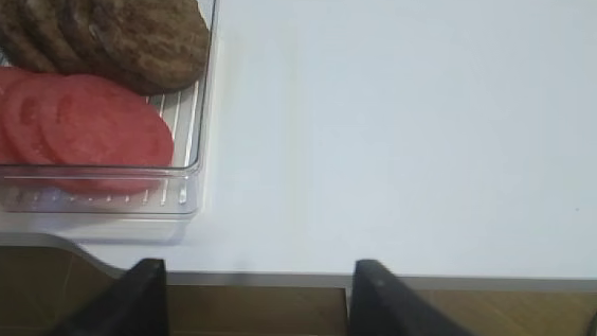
Compared with the jaws, the tray at pixel (19, 186) is off to the left.
Along the tool axis, the tray at pixel (19, 186) sits beyond the tool tip by 6.7 inches.
